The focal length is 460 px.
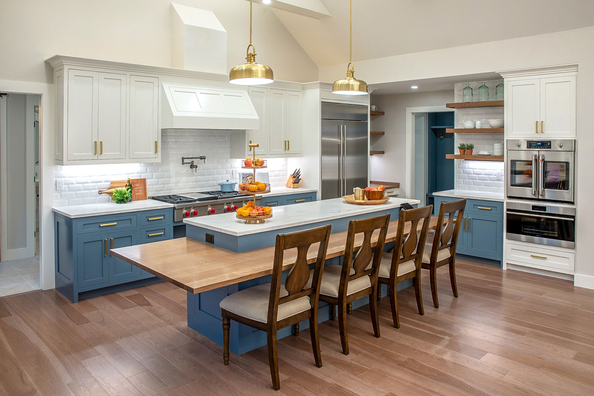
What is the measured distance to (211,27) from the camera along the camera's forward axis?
607 centimetres

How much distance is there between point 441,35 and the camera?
6277mm

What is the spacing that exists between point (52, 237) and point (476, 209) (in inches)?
213

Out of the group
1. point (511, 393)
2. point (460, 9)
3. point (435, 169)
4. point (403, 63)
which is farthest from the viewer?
point (435, 169)

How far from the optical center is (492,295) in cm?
507

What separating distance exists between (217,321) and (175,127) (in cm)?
269

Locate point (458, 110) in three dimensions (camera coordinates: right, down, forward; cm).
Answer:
(253, -136, 721)

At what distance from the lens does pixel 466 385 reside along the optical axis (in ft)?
10.2

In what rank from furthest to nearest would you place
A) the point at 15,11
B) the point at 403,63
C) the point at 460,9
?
the point at 403,63 → the point at 460,9 → the point at 15,11

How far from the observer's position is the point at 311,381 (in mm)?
3178

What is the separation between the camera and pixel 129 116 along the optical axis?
213 inches

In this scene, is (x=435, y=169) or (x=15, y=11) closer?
(x=15, y=11)

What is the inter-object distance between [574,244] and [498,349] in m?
2.56

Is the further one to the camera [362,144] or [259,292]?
[362,144]

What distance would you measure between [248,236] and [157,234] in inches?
87.2

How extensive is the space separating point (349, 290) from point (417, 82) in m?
4.50

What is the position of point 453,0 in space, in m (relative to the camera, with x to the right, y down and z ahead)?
(1.93, -2.43, 5.68)

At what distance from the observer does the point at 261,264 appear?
323cm

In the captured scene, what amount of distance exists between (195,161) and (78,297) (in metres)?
2.41

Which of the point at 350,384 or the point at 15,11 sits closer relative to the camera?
the point at 350,384

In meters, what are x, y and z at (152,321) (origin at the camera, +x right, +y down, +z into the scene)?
(-1.36, 1.16, 4.32)

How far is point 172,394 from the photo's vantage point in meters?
3.03

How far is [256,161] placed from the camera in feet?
12.5
